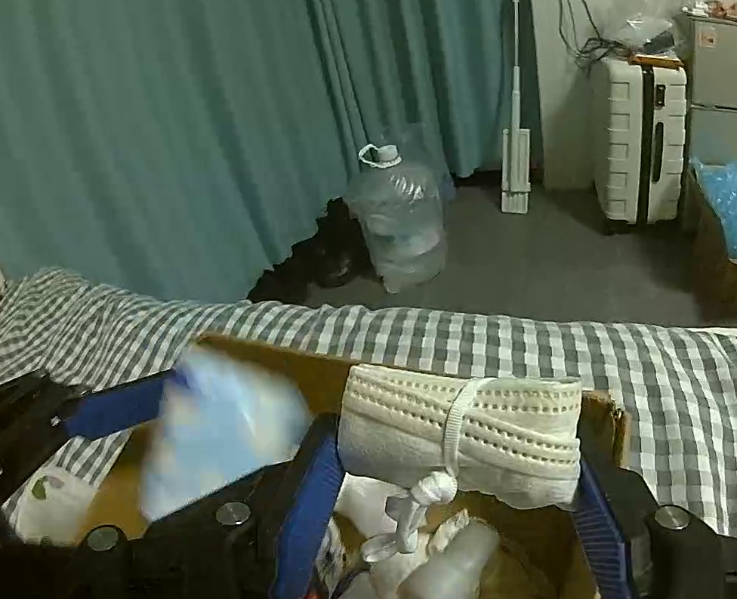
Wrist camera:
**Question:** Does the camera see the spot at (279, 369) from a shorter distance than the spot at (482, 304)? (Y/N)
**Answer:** Y

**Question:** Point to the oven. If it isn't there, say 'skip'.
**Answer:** skip

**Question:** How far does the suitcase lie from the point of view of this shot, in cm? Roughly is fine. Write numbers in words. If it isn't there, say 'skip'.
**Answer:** one hundred twenty-eight centimetres

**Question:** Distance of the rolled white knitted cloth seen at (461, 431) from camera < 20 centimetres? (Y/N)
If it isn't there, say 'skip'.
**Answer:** Y

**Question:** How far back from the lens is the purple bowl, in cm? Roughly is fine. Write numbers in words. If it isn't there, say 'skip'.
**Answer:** skip

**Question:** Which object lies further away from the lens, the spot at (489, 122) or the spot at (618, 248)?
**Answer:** the spot at (489, 122)

